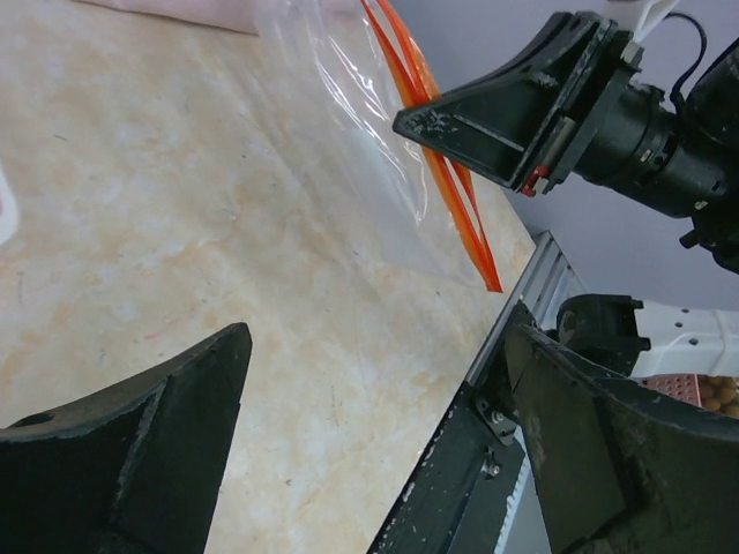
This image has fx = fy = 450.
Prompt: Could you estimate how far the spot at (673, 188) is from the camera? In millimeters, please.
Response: 276

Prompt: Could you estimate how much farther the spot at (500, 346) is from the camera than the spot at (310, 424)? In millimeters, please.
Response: 193

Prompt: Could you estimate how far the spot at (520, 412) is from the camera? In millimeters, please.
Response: 134

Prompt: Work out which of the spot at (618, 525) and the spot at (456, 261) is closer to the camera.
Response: spot at (618, 525)

